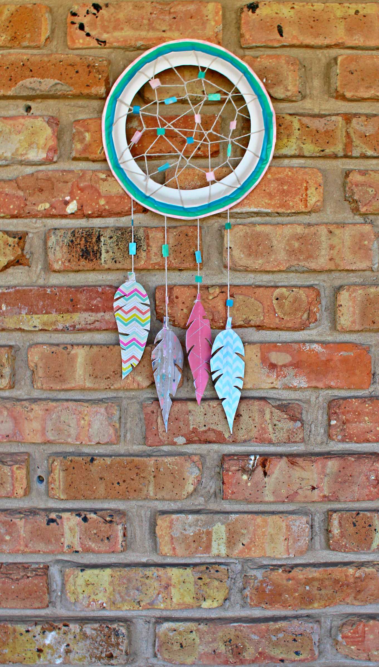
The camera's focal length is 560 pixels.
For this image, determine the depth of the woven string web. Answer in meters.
0.688 metres
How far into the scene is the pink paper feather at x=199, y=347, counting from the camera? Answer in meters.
0.679 metres
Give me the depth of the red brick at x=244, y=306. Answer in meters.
0.693 metres
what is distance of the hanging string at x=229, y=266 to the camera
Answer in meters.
0.692 metres
